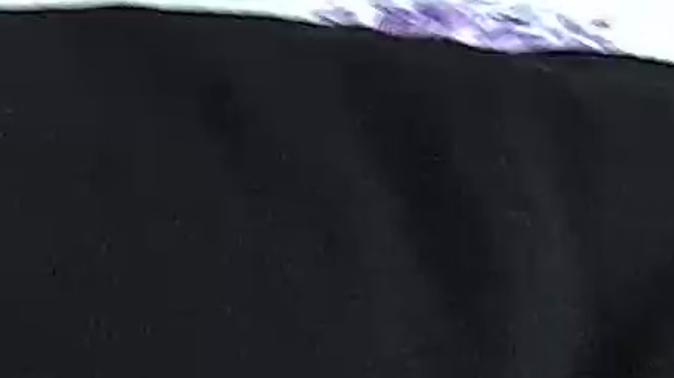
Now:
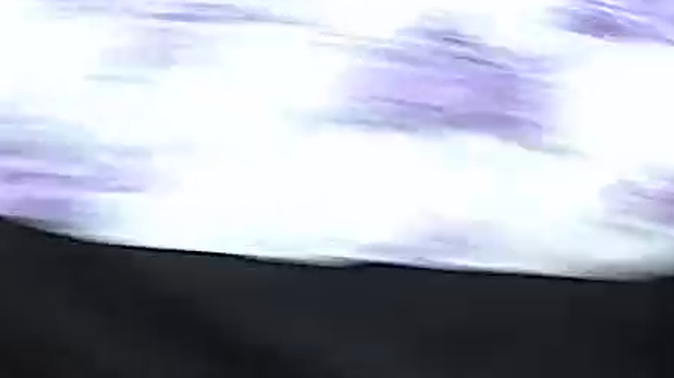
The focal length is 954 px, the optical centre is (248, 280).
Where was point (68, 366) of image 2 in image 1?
[609, 142]
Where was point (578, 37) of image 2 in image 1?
out of view
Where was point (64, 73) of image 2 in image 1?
out of view
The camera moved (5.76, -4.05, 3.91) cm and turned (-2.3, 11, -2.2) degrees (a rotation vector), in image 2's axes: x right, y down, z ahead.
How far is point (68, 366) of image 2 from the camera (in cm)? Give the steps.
Match in image 1: (609, 142)
Lens distortion: too large to triangulate
Depth by eye ≈ 12.7 cm
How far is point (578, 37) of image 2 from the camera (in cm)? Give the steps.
Match in image 1: out of view, so can't triangulate
Depth by eye ≈ 21.5 cm
